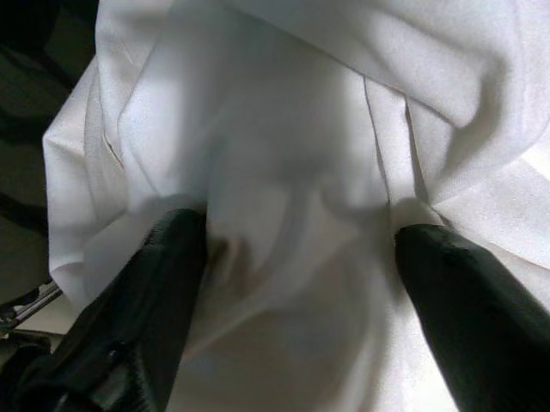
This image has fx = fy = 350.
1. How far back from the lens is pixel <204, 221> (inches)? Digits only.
3.7
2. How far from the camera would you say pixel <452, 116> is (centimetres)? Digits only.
8.3
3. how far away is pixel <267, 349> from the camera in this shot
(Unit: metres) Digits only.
0.091
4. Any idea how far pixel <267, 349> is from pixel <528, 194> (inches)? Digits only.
3.2
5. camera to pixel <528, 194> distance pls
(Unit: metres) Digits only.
0.092
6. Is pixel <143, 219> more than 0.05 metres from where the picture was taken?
yes
